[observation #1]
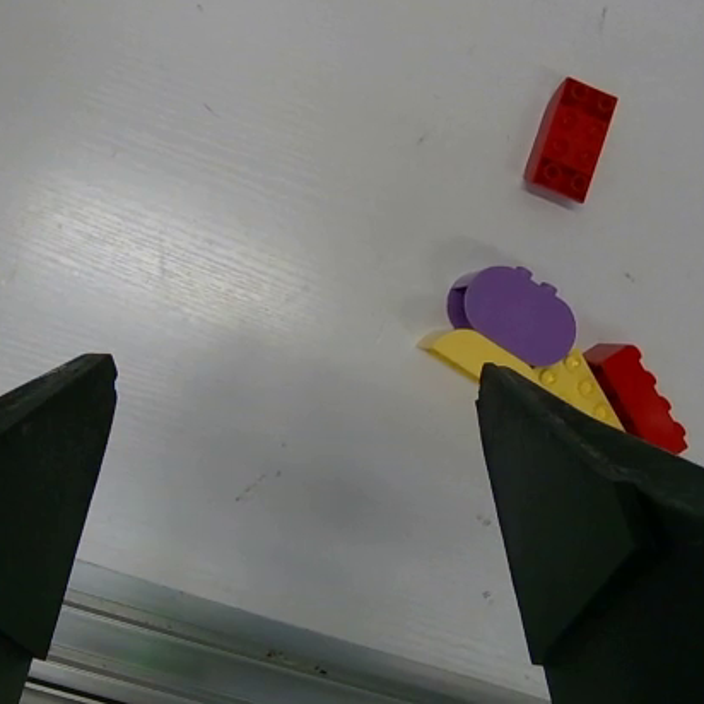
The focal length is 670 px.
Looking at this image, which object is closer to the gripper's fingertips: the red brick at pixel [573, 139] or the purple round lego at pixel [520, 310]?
the purple round lego
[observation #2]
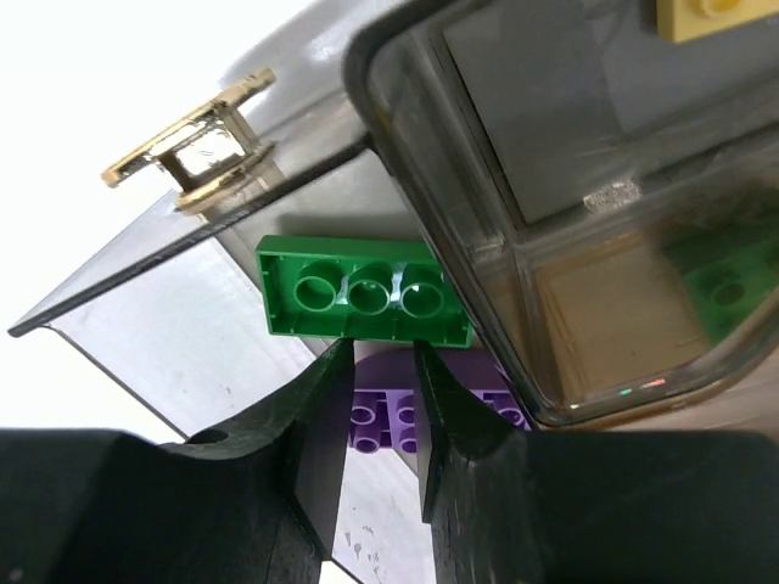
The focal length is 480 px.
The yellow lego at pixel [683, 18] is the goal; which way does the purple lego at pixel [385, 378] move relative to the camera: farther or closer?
closer
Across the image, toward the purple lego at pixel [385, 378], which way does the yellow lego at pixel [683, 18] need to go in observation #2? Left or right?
left
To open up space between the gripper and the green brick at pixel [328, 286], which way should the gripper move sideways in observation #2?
right
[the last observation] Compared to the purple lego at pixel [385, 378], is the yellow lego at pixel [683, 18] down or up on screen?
up
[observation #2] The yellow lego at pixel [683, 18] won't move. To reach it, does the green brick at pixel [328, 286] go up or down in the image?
up
